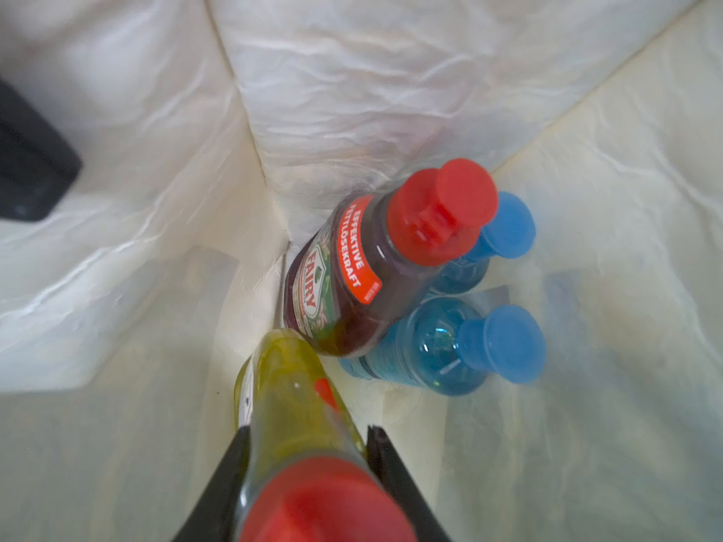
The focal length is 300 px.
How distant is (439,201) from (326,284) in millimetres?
64

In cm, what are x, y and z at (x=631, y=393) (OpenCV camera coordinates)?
(10.1, 4.3, 13.2)

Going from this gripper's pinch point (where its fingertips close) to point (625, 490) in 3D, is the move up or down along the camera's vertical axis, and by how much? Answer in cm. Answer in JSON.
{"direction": "down", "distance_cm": 3.1}

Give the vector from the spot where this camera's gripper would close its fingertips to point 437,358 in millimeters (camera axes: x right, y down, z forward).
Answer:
(47, -12, 54)

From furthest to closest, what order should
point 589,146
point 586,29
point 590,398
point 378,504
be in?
point 590,398, point 589,146, point 586,29, point 378,504

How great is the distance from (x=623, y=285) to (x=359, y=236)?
0.319ft

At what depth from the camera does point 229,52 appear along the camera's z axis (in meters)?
0.085

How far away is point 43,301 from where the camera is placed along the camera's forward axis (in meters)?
0.075

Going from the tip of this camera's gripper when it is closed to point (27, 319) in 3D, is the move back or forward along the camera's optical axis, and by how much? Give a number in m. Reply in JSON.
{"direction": "back", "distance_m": 0.018}

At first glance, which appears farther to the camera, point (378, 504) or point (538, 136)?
point (538, 136)

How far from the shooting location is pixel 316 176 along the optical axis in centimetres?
15.5

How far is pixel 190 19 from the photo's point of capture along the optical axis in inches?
2.58

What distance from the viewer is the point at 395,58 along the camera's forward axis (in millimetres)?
91

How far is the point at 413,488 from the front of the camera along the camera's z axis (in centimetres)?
7.2

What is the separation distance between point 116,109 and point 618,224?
0.154 m

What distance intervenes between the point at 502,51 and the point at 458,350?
104 mm

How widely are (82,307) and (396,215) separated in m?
0.108

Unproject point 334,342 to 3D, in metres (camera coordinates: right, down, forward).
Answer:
(-0.015, 0.033, 0.151)

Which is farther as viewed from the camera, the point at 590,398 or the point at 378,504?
the point at 590,398

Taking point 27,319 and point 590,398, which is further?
point 590,398

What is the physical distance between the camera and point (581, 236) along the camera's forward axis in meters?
0.132

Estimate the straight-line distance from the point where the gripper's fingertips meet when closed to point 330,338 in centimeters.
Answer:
5.9

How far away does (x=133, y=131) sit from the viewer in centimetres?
6.4

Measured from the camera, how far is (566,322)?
14.9 centimetres

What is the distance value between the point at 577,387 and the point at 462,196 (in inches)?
4.38

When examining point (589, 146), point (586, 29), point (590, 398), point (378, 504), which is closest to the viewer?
point (378, 504)

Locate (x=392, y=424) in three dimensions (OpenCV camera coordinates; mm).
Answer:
(23, 117, 252)
